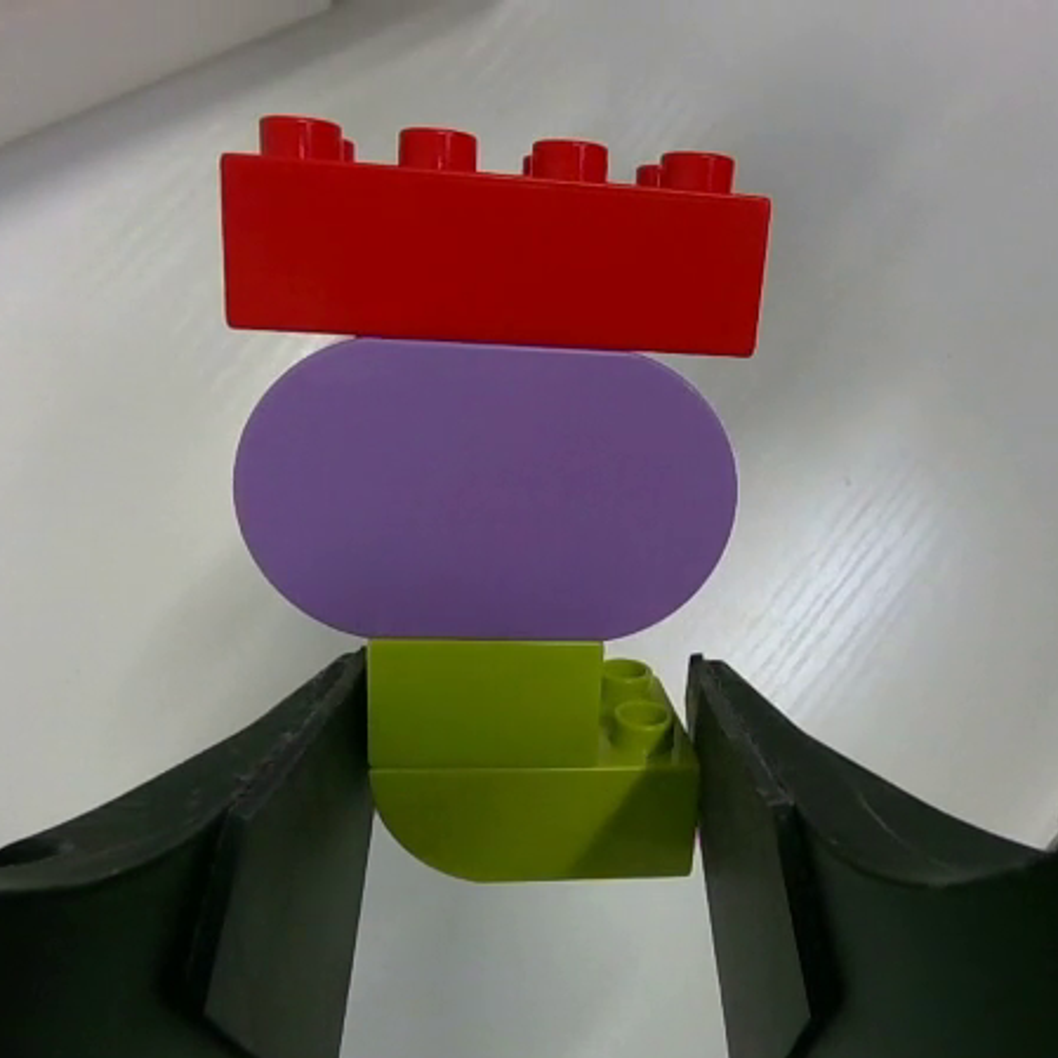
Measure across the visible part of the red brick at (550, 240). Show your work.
Real size ≈ 6.3 cm
Endpoints: (223, 219), (766, 254)
Size in the image = √((766 − 223)² + (254 − 219)²) = 544 px
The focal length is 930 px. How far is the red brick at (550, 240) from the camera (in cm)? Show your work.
Depth = focal length × real size ÷ size in the image = 930 × 6.3 ÷ 544 = 10.8 cm
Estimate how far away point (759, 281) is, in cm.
11.1
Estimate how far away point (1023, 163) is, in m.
0.290
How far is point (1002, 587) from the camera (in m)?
0.282
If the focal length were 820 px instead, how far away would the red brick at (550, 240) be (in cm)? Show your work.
Depth = focal length × real size ÷ size in the image = 820 × 6.3 ÷ 544 = 9.5 cm
